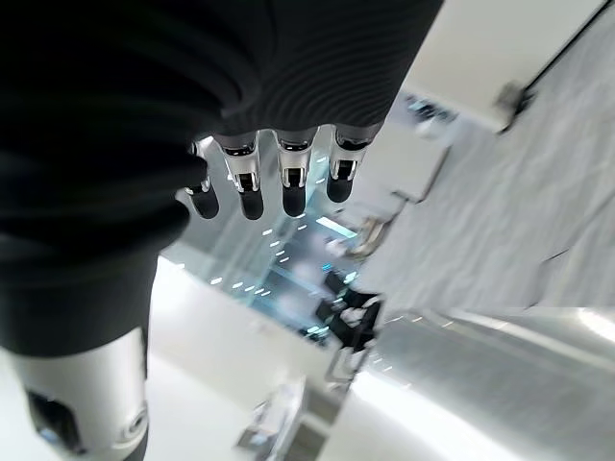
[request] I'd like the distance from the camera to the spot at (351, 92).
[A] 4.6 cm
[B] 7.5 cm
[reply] B
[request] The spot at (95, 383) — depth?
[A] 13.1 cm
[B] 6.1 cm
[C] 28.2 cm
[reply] B
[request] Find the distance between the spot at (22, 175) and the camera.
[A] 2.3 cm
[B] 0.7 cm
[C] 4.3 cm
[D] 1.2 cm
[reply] C
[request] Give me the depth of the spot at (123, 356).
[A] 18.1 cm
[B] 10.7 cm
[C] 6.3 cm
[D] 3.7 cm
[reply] C
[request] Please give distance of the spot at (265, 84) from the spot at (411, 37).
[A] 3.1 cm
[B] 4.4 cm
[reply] A
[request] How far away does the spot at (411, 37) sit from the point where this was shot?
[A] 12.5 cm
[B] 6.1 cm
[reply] B
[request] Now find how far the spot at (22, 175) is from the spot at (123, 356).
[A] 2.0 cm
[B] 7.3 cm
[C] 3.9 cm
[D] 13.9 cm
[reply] C
